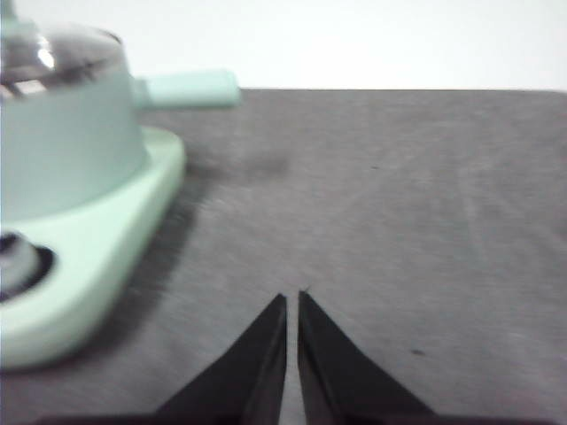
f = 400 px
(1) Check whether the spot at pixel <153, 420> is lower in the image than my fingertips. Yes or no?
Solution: Yes.
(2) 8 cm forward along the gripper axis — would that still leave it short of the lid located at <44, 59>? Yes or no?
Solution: Yes.
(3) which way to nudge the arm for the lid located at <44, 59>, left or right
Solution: left
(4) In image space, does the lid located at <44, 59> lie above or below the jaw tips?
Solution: Above.
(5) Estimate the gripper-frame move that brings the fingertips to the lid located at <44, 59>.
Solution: Left: 15.1 cm, up: 7.0 cm and forward: 15.8 cm.
